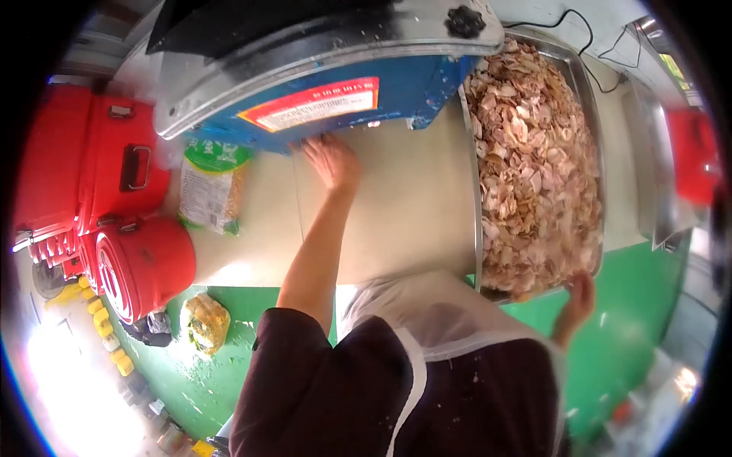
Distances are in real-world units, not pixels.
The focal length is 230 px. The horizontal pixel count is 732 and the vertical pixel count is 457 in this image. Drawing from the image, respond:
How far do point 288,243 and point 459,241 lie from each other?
0.355 m

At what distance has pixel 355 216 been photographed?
0.456 meters

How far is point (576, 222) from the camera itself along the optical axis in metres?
0.384

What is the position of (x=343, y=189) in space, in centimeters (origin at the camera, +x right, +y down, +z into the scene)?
(-4.6, -8.0, 37.3)

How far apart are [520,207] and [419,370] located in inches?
14.89

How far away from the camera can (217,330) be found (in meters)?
1.314

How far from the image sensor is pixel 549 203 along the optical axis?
1.203 ft

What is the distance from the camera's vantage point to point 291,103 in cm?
16.5

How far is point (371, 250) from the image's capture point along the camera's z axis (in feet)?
1.529

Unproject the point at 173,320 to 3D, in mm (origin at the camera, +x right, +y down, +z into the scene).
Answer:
(-2037, 842, 1629)

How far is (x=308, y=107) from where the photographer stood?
187 millimetres

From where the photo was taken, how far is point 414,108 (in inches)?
9.66

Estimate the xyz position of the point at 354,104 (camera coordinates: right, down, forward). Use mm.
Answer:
(-17, -130, 200)

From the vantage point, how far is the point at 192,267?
0.491 meters
